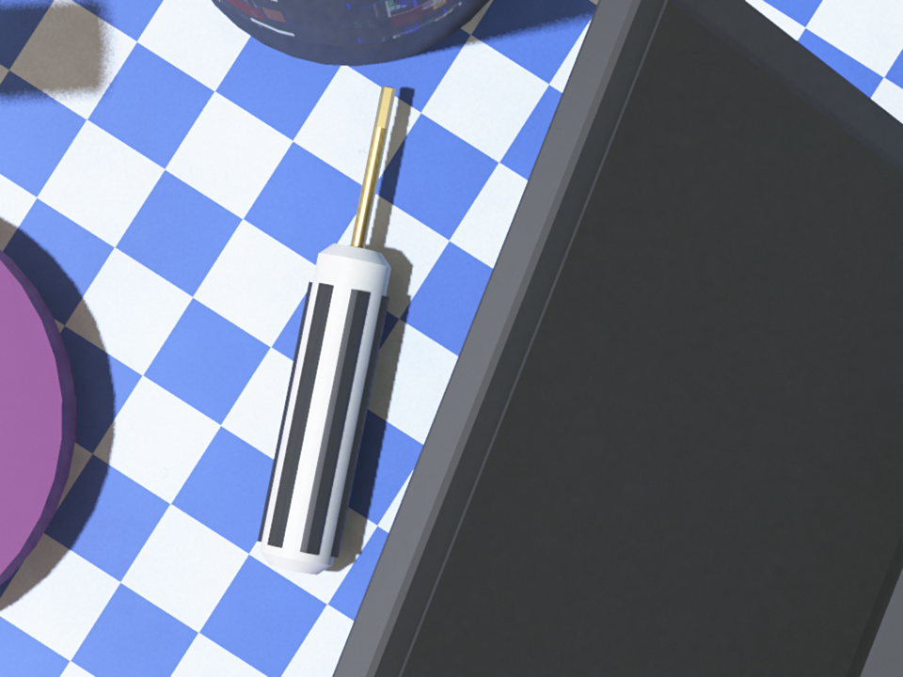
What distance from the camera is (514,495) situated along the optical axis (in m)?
0.525

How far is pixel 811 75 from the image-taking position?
57.0 centimetres

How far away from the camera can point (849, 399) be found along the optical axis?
24.89 inches

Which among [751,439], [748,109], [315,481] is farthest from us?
[315,481]

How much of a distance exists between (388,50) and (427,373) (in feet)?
0.261

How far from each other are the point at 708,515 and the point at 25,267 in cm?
19.9

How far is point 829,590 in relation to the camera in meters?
0.655

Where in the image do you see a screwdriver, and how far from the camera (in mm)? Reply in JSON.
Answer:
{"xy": [329, 389], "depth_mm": 684}

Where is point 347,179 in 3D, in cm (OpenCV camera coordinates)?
(-2.5, -3.9, 70.4)

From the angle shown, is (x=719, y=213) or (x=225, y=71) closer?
(x=719, y=213)

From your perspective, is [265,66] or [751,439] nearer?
[751,439]

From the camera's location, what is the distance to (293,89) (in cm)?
70.5

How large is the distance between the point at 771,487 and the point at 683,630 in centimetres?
3.8

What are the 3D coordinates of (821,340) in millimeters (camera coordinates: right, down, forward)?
(78, 1, 611)

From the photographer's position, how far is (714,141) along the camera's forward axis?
545 mm

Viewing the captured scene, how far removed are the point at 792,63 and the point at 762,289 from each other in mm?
48

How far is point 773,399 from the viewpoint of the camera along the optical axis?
1.972 ft

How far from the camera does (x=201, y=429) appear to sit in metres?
0.703
